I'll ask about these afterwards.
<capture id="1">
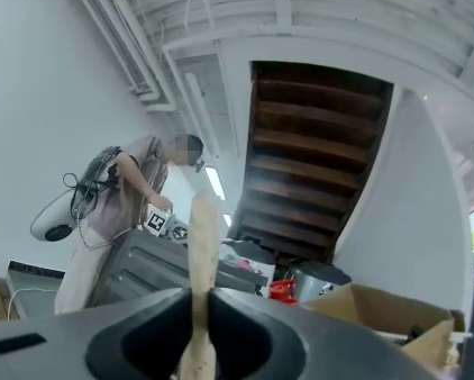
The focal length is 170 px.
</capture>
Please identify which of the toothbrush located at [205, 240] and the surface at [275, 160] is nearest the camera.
the toothbrush located at [205, 240]
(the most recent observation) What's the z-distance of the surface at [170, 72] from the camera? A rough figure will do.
approximately 1.5 m
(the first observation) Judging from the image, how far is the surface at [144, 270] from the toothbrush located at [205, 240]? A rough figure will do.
approximately 0.5 m
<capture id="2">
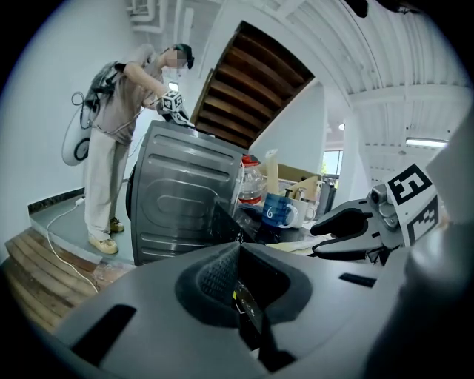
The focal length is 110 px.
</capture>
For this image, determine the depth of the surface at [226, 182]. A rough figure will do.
approximately 0.6 m
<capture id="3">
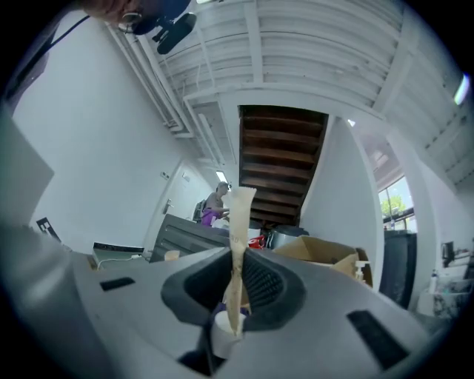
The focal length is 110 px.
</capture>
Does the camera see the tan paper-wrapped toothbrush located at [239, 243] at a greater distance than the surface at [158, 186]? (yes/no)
no
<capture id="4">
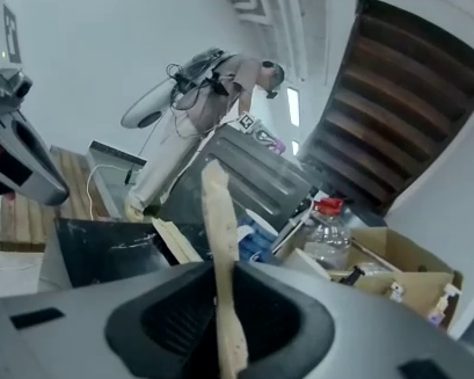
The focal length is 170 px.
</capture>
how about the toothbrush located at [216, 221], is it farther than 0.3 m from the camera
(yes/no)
no
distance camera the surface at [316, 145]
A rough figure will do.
approximately 2.2 m
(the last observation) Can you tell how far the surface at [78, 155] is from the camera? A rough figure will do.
approximately 1.3 m
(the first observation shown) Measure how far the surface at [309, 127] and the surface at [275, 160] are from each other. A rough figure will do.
approximately 0.5 m
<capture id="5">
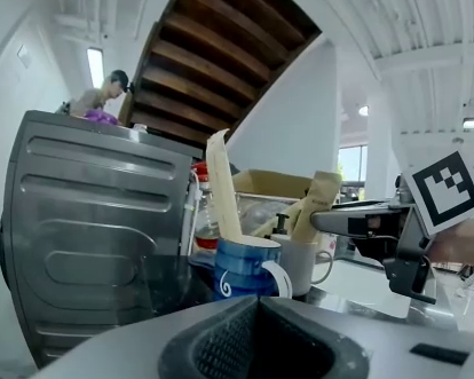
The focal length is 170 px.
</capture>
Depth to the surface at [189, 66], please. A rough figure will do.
approximately 1.5 m
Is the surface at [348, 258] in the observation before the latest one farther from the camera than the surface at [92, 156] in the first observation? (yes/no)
no
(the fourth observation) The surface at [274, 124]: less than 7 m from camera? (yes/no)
yes
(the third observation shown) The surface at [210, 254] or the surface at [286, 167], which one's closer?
the surface at [210, 254]
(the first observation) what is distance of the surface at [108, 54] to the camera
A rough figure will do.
approximately 1.2 m
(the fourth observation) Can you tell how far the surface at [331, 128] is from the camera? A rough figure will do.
approximately 1.8 m
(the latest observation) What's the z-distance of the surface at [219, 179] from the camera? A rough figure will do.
approximately 0.2 m
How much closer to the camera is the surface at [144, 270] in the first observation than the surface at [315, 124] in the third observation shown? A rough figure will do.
0.8 m
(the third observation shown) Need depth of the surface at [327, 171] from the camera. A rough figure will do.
approximately 1.3 m
